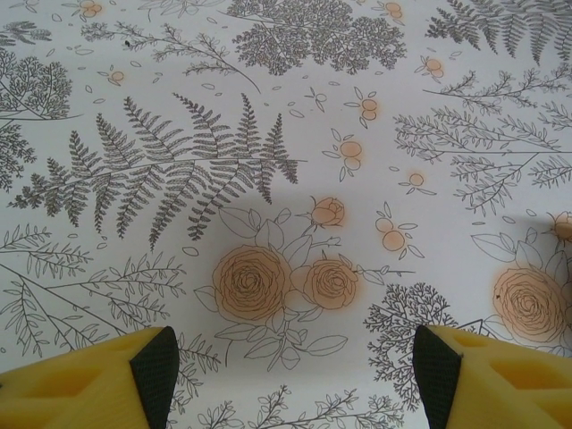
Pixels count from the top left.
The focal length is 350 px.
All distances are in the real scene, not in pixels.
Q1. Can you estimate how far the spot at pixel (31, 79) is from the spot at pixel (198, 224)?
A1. roughly 150 mm

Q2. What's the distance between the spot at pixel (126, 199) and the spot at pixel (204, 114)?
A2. roughly 70 mm

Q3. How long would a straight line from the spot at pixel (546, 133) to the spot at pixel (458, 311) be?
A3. roughly 139 mm

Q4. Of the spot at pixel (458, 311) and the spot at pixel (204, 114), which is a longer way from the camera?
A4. the spot at pixel (204, 114)

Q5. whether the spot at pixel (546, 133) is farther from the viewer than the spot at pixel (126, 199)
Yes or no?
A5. yes

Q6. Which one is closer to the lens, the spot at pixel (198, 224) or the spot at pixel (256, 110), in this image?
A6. the spot at pixel (198, 224)

